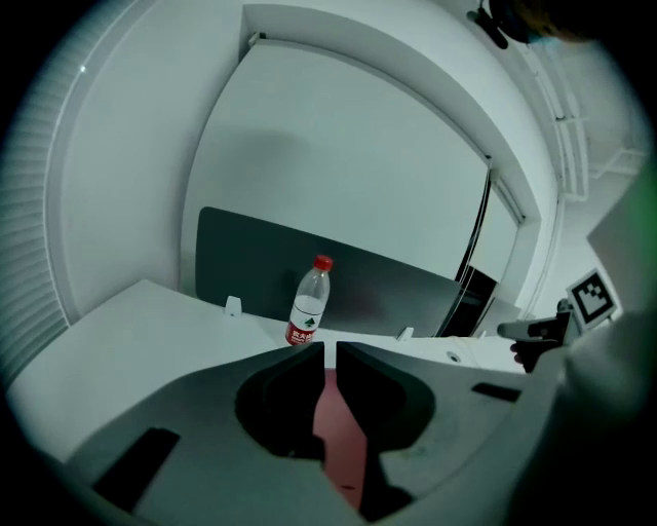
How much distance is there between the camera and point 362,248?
1.796 ft

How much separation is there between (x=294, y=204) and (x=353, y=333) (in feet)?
1.427

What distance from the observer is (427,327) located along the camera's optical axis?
18.92 inches

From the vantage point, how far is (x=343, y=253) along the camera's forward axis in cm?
34.3

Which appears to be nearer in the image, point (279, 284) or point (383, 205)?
point (279, 284)

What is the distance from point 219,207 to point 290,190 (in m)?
0.236

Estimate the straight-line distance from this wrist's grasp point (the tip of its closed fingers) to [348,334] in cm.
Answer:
35.6

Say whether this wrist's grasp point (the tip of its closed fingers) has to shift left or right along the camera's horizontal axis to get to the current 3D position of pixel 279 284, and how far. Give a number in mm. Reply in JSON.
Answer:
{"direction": "left", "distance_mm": 124}

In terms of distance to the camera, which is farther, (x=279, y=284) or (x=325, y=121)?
(x=325, y=121)

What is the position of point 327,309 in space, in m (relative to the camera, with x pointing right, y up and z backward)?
(-0.006, -0.119, -0.391)

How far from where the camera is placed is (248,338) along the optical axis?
302mm

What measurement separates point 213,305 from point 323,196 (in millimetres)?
452

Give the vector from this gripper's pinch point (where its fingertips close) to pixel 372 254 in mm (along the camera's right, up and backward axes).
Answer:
(90, 76, -245)

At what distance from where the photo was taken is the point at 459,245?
639mm

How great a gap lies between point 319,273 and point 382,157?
18.86 inches

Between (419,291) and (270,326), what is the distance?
42.3 cm

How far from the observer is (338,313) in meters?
0.400

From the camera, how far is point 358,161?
0.456 metres

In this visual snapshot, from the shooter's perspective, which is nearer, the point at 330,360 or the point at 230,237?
the point at 230,237

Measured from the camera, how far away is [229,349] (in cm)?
25.6

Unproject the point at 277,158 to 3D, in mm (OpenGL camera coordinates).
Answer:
(-162, 325, -410)

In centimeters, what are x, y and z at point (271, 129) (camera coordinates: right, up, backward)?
(-18.4, 41.9, -37.7)

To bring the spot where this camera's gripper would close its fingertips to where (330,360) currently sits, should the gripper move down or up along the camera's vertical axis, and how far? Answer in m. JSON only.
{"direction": "down", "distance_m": 0.172}

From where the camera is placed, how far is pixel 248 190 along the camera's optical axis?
42.2 centimetres

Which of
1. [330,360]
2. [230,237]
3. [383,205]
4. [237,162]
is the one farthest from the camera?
[383,205]

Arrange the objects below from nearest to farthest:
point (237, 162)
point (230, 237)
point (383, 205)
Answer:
point (230, 237), point (237, 162), point (383, 205)

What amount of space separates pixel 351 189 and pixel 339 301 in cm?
35.8
